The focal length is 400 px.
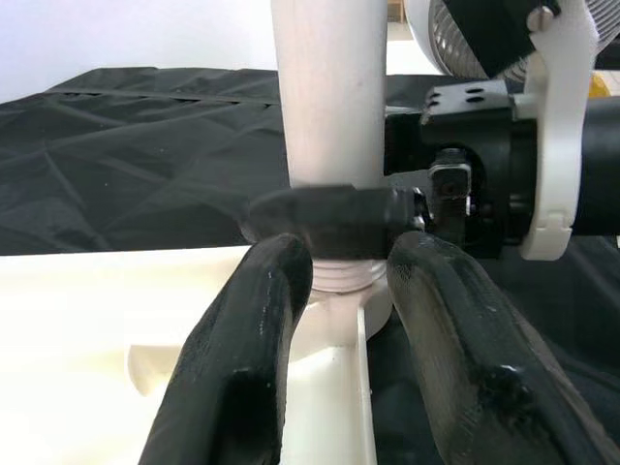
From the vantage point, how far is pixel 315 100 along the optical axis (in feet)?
0.441

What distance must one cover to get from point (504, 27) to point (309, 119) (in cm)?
6.4

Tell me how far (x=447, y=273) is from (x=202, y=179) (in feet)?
0.887

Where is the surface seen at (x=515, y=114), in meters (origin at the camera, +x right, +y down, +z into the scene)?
(0.065, -0.038, 0.126)

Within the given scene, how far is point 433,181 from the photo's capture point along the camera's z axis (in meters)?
0.127

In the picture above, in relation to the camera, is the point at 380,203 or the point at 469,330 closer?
the point at 469,330

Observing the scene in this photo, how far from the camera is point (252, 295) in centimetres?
6.8

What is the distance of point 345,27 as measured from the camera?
12.3cm

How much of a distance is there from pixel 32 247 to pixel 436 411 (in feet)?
0.935

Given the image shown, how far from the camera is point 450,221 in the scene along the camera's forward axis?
130 millimetres

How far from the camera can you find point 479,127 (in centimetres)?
12.7

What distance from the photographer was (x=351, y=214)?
129 mm

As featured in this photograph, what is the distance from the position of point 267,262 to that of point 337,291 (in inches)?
3.52

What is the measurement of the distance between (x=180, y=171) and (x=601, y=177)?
0.287 m

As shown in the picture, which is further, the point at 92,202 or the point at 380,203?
the point at 92,202

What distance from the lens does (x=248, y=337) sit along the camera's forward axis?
0.061 meters

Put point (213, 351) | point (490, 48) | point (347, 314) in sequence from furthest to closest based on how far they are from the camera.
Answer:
point (347, 314), point (490, 48), point (213, 351)

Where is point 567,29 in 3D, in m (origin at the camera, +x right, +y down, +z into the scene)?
(0.066, -0.053, 0.102)

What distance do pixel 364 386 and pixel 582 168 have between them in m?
0.105

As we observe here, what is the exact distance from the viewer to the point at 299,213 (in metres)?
0.138

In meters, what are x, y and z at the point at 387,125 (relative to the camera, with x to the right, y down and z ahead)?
(0.030, -0.043, 0.156)

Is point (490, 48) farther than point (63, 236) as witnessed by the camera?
No

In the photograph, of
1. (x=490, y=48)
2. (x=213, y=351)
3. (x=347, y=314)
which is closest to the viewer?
(x=213, y=351)
